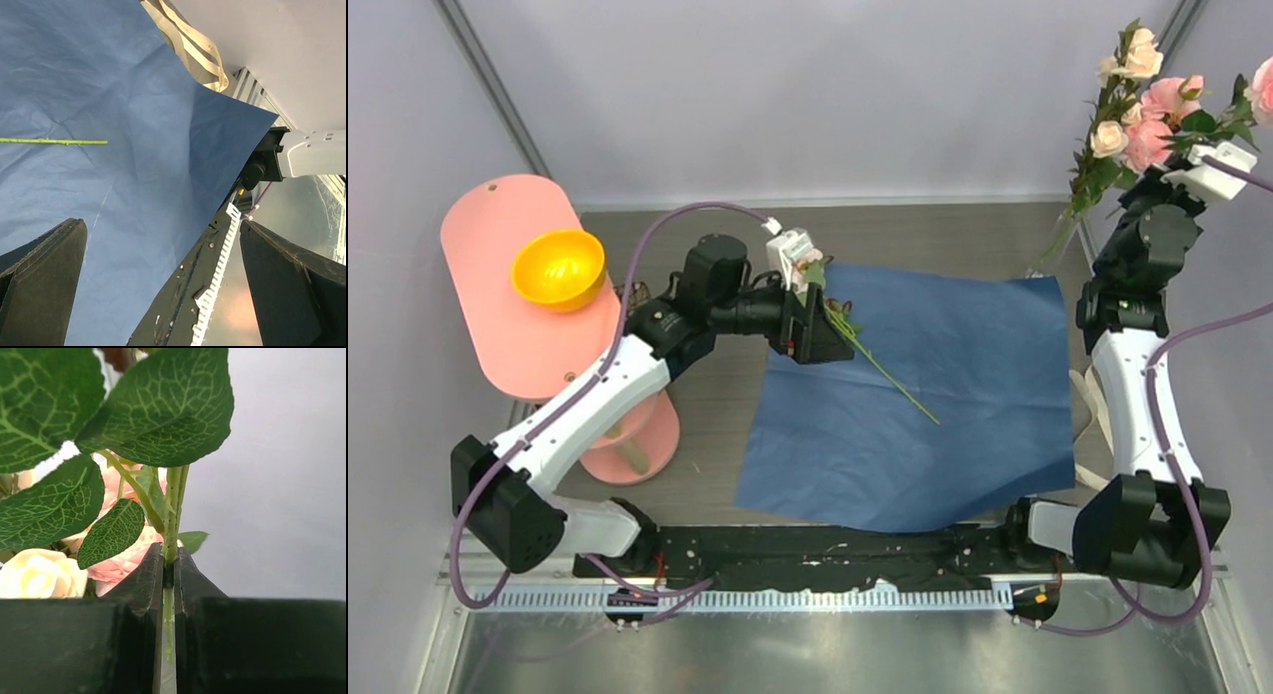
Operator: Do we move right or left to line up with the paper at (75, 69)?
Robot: left
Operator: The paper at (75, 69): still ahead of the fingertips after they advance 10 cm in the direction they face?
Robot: yes
